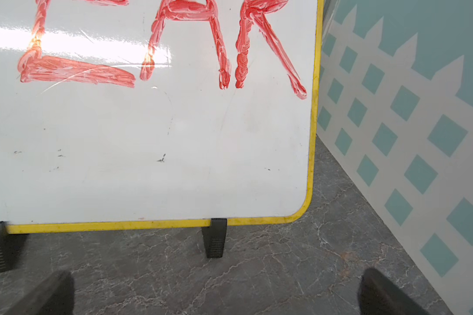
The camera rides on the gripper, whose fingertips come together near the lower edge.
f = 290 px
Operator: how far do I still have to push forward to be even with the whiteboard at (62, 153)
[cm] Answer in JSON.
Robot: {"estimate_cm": 11.7}
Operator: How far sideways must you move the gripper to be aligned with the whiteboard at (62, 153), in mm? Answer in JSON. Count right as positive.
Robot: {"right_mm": -113}
